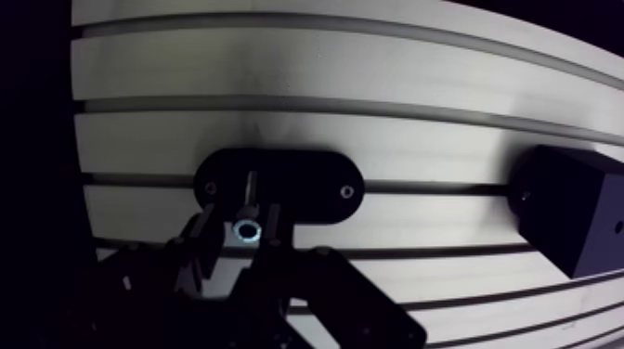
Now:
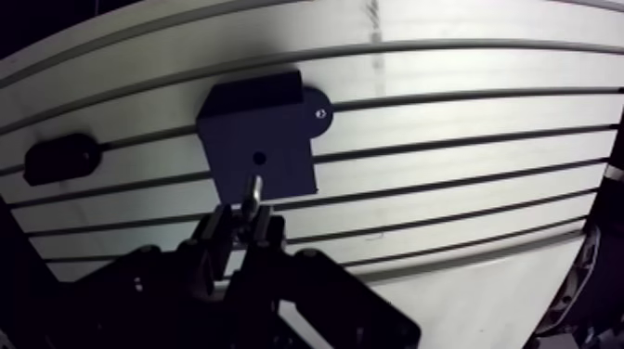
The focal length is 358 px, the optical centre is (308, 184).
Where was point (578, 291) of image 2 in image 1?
out of view
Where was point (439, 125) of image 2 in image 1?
out of view
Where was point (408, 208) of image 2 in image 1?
[599, 295]
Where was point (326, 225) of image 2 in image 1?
[547, 313]
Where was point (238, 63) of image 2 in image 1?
[556, 128]
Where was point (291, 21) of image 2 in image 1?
[603, 102]
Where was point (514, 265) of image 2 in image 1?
out of view
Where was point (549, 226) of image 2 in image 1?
out of view
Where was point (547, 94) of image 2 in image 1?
out of view
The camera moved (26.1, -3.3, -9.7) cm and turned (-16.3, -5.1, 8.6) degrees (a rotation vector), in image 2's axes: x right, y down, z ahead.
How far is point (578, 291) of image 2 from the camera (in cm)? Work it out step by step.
Match in image 1: out of view, so can't triangulate
Estimated depth ≈ 46.9 cm
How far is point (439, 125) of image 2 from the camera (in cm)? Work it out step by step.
Match in image 1: out of view, so can't triangulate
Estimated depth ≈ 31.8 cm
